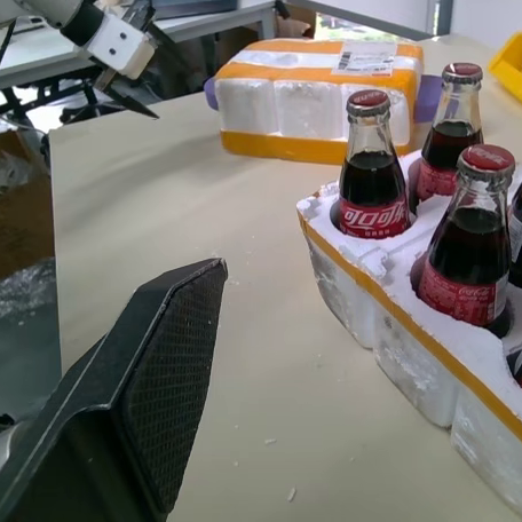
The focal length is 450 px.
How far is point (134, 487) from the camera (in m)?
0.062
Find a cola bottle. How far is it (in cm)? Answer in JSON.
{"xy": [455, 132], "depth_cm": 33.4}
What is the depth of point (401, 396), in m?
0.335
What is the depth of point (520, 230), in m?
0.297
